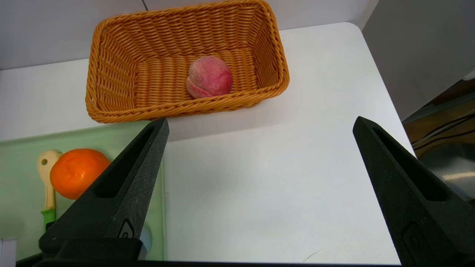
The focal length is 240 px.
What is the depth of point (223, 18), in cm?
41.9
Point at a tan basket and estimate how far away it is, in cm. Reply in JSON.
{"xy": [149, 43], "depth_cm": 43.7}
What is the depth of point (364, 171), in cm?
37.9
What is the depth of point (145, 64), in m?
0.457
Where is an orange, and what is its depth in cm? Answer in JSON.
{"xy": [81, 164], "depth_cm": 32.2}
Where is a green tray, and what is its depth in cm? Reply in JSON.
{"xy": [108, 138], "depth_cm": 41.3}
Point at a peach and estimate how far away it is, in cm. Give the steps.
Pixel: (210, 75)
Edges: (186, 79), (231, 73)
Size in pixels = √((231 − 186)² + (79 − 73)²) = 45 px
True size ≈ 7.0 cm
Distance = focal length × true size / size in pixels = 240 × 7.0 / 45 = 37.3 cm
